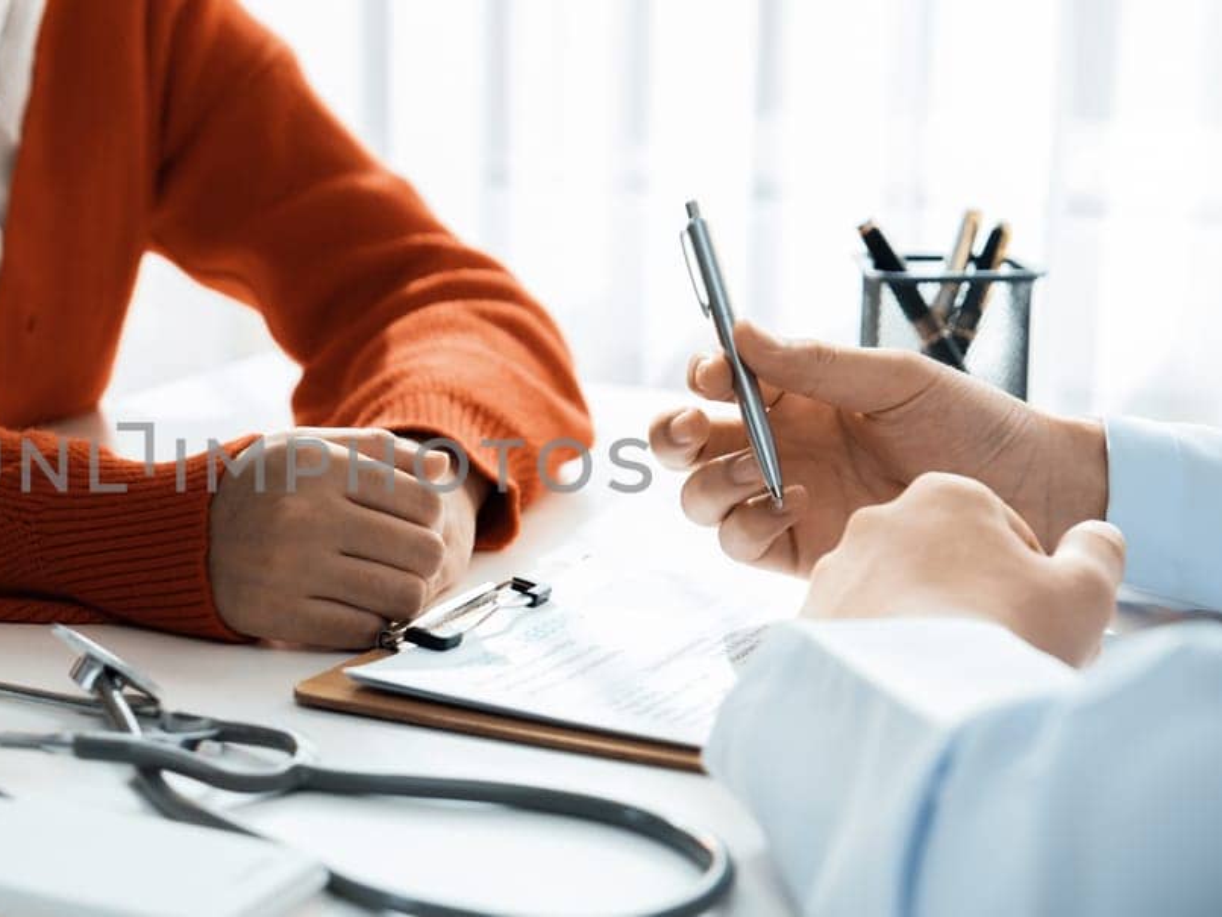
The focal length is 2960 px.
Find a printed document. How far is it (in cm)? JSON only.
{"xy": [607, 649], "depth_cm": 106.7}
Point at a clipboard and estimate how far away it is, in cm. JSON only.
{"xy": [479, 723], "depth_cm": 99.1}
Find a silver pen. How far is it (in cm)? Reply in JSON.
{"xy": [728, 343], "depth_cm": 114.7}
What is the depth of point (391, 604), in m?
1.110
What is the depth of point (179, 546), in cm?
112.8
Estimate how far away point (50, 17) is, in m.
1.544
